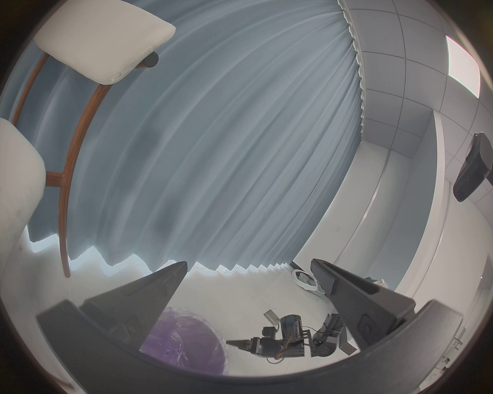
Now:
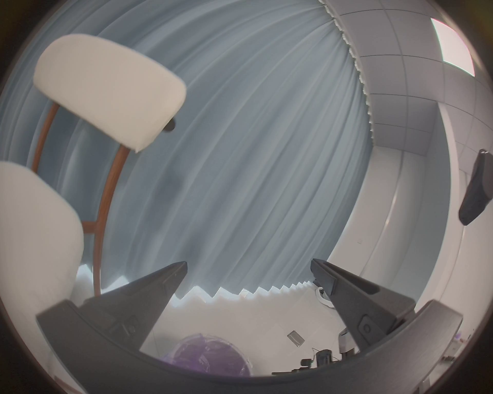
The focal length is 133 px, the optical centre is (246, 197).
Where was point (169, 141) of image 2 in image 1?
[150, 94]
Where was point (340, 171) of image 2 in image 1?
[327, 156]
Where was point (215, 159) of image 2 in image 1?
[198, 119]
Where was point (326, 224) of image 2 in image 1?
[307, 207]
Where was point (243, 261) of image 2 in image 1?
[220, 235]
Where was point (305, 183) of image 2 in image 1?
[291, 160]
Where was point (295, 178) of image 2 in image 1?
[281, 153]
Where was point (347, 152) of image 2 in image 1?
[336, 139]
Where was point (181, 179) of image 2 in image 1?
[158, 135]
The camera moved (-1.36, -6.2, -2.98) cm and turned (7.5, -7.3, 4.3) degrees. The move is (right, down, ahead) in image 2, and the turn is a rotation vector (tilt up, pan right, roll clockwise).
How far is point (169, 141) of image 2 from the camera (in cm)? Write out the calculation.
Match in image 1: (150, 94)
Lens distortion: too large to triangulate
Estimated depth ≈ 38.5 cm
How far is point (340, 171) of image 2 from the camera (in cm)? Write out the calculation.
Match in image 1: (327, 156)
Lens distortion: too large to triangulate
Estimated depth ≈ 103.5 cm
